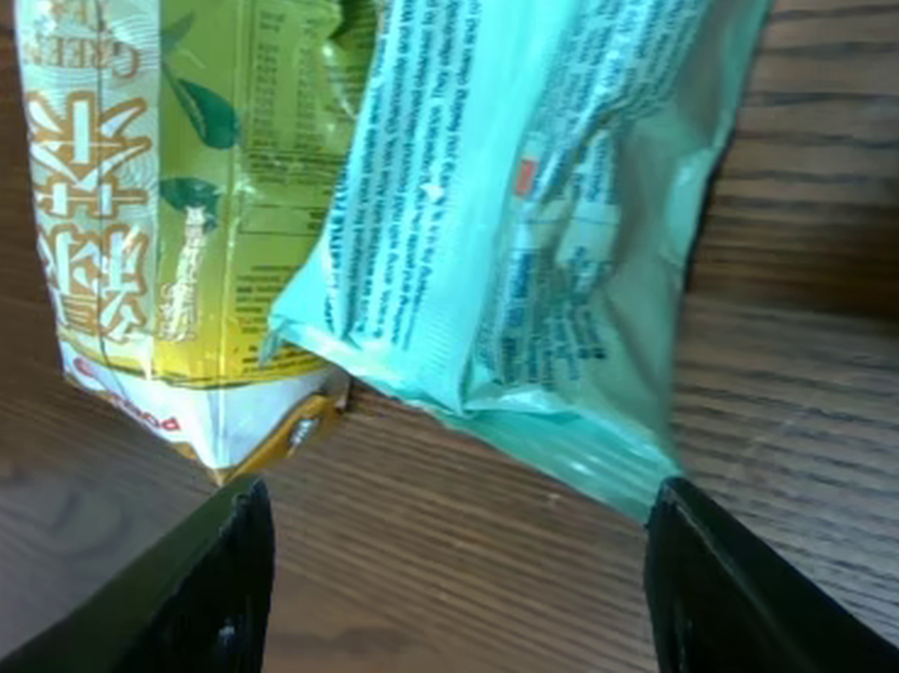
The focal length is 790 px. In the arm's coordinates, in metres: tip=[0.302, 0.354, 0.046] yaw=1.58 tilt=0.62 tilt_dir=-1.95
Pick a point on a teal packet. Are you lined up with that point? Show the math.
Teal packet: at (534, 113)
Spot straight below the gripper: (524, 461)
Gap right in the picture ~ -0.003 m
Gap up in the picture ~ 0.047 m
Picture right, in the arm's axes = (cos(yaw), sin(yaw)) = (cos(1.58), sin(1.58)) = (-0.009, 1.000)
Picture up, in the arm's axes = (-sin(yaw), cos(yaw)) = (-1.000, -0.009)
Move = gap right * picture right + gap up * picture up = -0.003 * (-0.009, 1.000) + 0.047 * (-1.000, -0.009) = (-0.047, -0.003) m
Target = tip + move = (0.302, 0.354) + (-0.047, -0.003) = (0.255, 0.351) m
Distance to move = sqrt((-0.047)**2 + (-0.003)**2) = 0.047 m
Lined up (within 0.02 m)? 0.047 >= 0.02, so no
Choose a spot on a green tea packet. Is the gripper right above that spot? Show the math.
Green tea packet: at (159, 113)
Spot straight below the gripper: (524, 461)
Gap right in the picture ~ -0.076 m
Gap up in the picture ~ 0.045 m
Picture right, in the arm's axes = (cos(yaw), sin(yaw)) = (cos(1.58), sin(1.58)) = (-0.009, 1.000)
Picture up, in the arm's axes = (-sin(yaw), cos(yaw)) = (-1.000, -0.009)
Move = gap right * picture right + gap up * picture up = -0.076 * (-0.009, 1.000) + 0.045 * (-1.000, -0.009) = (-0.044, -0.076) m
Target = tip + move = (0.302, 0.354) + (-0.044, -0.076) = (0.258, 0.278) m
Distance to move = sqrt((-0.044)**2 + (-0.076)**2) = 0.088 m
Lined up (within 0.02 m)? 0.088 >= 0.02, so no
